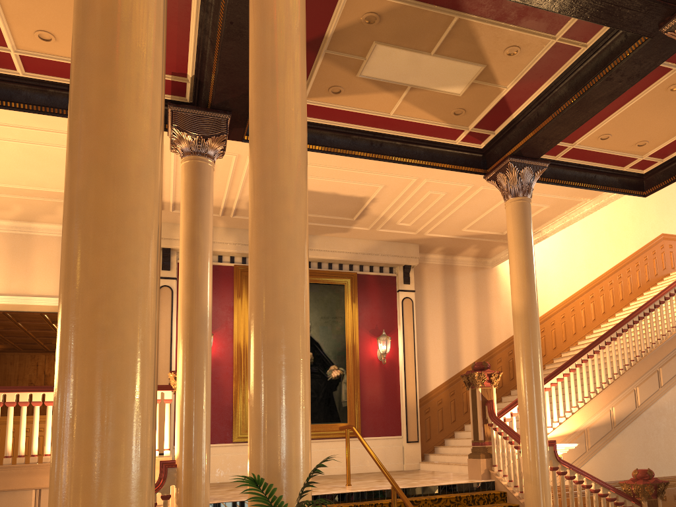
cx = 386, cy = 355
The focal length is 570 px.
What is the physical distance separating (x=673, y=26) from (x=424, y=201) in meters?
5.28

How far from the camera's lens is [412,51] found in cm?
599

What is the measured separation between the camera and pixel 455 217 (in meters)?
11.0

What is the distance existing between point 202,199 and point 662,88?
554 centimetres

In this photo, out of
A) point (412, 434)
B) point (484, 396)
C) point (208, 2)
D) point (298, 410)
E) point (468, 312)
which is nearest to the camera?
point (298, 410)

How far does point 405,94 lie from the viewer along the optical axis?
22.1 feet

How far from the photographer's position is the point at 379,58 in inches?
240

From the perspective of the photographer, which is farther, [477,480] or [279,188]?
[477,480]

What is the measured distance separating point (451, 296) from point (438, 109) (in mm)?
6394

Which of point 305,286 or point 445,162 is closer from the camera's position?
point 305,286

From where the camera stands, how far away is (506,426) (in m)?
8.18

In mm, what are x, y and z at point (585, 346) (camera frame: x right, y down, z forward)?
(4804, -226, 13655)

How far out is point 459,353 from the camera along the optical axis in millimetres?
13072

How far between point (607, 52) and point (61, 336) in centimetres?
607

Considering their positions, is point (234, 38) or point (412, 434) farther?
point (412, 434)

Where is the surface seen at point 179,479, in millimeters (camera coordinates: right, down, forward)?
(-2064, 1268, 5875)

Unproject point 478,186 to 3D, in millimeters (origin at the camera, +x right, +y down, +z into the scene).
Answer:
(1567, -2841, 9632)

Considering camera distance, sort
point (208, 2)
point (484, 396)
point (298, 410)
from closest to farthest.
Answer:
point (298, 410) → point (208, 2) → point (484, 396)

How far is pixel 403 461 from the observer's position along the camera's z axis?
12.0m

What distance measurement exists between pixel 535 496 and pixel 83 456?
20.6ft

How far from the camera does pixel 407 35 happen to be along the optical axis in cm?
578

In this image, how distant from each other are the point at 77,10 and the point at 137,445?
5.76 ft

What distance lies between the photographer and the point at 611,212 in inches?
603
